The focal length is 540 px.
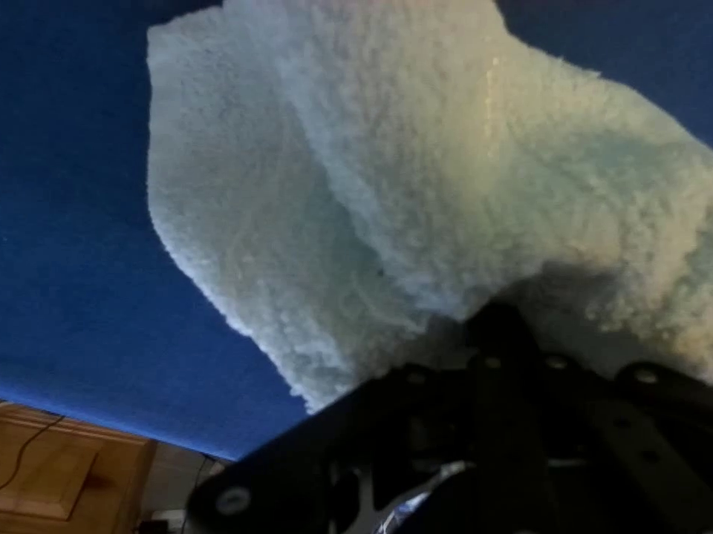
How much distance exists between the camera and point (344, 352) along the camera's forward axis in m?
0.14

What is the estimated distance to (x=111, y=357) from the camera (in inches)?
9.06

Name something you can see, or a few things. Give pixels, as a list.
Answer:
- cloth (408, 170)

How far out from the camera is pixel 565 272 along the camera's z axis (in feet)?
0.44

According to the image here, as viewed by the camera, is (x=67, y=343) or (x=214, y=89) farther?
(x=67, y=343)

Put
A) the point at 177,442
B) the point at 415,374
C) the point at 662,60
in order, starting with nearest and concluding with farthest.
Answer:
1. the point at 415,374
2. the point at 662,60
3. the point at 177,442

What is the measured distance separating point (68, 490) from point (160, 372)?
3.545 feet

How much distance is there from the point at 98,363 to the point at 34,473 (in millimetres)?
1087

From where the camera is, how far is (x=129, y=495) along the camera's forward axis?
1.22 metres

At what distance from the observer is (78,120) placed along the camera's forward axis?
188 mm

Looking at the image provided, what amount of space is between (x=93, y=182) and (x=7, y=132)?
0.03 metres

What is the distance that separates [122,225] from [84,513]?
1.14 meters

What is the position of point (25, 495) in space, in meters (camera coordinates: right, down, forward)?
(-0.622, 0.434, 1.078)

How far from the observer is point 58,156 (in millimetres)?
192

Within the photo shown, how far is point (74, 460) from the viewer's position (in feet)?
3.82

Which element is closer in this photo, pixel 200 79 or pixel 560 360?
pixel 560 360

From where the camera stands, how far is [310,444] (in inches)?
3.89

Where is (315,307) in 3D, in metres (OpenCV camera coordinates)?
(-0.011, 0.011, 0.148)
